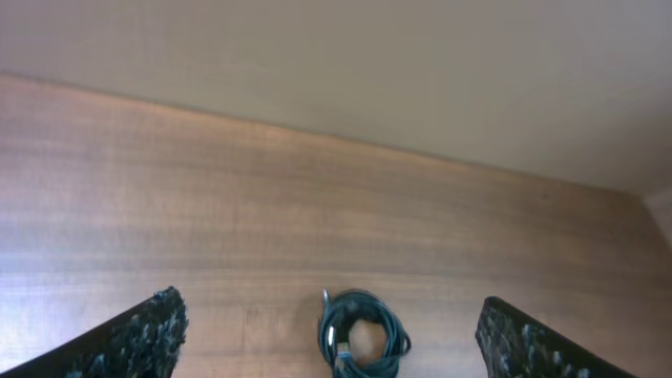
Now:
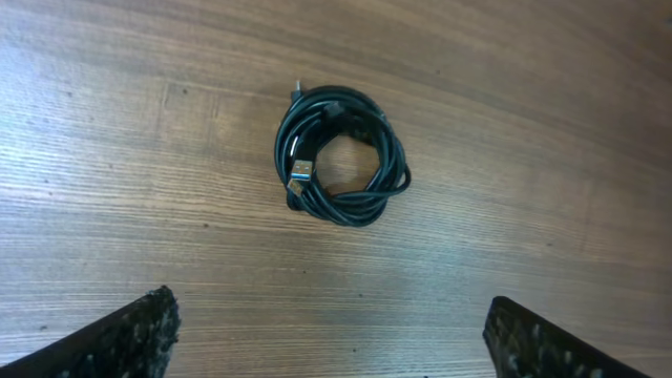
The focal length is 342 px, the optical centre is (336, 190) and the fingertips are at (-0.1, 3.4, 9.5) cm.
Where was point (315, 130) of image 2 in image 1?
[342, 321]
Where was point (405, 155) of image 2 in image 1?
[403, 325]
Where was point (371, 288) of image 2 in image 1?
out of view
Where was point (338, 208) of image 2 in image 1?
[368, 373]
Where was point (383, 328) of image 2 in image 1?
out of view
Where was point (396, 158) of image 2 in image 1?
[397, 328]
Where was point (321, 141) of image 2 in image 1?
[348, 327]
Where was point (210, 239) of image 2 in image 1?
out of view
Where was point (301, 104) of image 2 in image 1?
[332, 306]
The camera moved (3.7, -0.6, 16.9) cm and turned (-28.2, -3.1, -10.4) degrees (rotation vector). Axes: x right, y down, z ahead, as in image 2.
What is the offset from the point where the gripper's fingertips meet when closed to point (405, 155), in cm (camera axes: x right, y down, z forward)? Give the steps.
In image 1: (403, 325)
Lens distortion: small
Without the rotation = (403, 325) rotated by (28.2, 3.1, 10.4) degrees = (408, 162)
Parallax in y = 162 - 155 = 7 px, too small to triangulate
Depth ≈ 32.5 cm
Right of the camera = (x - centre x) · depth / focal length = (405 - 336) · 32.5 / 342 = 6.6 cm
Down from the camera = (y - centre y) · depth / focal length = (155 - 190) · 32.5 / 342 = -3.3 cm
Offset = (right, down, depth) - fingertips = (6.6, -3.3, 32.5) - (-0.1, 3.4, 9.5) = (6.7, -6.7, 23.0) cm
Between the fingers? no
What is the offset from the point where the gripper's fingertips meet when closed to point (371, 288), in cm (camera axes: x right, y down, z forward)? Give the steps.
In image 1: out of view, so can't triangulate
Depth ≈ 31.6 cm
Right of the camera = (x - centre x) · depth / focal length = (371 - 336) · 31.6 / 342 = 3.2 cm
Down from the camera = (y - centre y) · depth / focal length = (288 - 190) · 31.6 / 342 = 9.1 cm
Offset = (right, down, depth) - fingertips = (3.2, 9.1, 31.6) - (-0.1, 3.4, 9.5) = (3.3, 5.7, 22.1) cm
Between the fingers? no
